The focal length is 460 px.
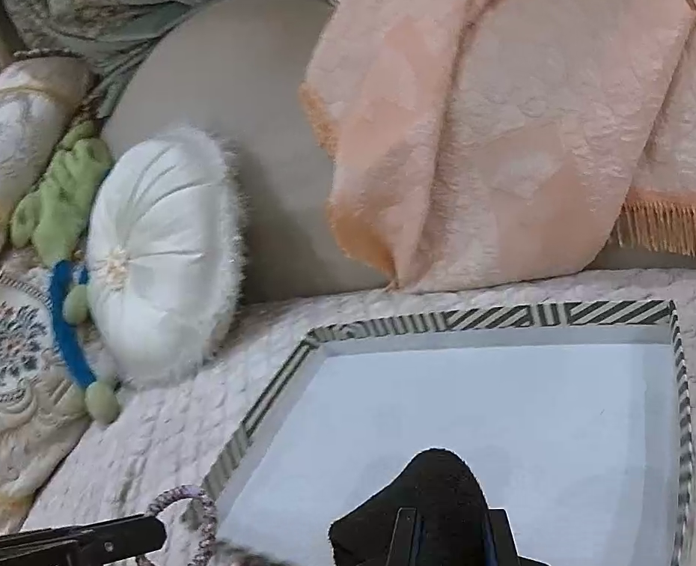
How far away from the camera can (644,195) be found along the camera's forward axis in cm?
31.8

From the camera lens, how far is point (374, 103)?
440mm

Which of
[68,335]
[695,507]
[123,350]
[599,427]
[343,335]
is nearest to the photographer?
[695,507]

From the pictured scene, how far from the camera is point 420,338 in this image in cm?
39.2

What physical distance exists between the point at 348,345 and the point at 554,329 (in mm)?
198

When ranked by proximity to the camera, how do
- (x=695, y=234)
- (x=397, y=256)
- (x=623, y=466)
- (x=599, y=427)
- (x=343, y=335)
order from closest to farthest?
(x=623, y=466), (x=599, y=427), (x=695, y=234), (x=343, y=335), (x=397, y=256)

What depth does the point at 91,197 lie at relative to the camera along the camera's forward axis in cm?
85.3

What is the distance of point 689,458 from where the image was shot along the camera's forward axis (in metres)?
0.16

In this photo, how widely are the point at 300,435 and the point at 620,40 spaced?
1.382 feet

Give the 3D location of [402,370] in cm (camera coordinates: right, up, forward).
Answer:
(4.6, -7.4, 38.4)

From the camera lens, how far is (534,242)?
397mm

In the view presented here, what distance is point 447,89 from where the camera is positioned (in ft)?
1.34

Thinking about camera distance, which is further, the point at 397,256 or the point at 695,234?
the point at 397,256

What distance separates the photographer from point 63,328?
73.0 centimetres

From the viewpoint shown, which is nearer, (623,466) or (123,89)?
(623,466)

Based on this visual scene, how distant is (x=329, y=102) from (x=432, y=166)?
0.548 ft

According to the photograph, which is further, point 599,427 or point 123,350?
point 123,350

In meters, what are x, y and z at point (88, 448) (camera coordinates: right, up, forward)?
(-0.430, -0.226, 0.628)

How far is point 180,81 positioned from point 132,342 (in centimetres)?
41.5

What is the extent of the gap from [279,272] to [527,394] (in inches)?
18.74

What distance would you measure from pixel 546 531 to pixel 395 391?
0.593ft

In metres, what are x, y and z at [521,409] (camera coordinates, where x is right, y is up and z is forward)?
(0.116, -0.083, 0.284)

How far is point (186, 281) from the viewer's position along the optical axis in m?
0.57
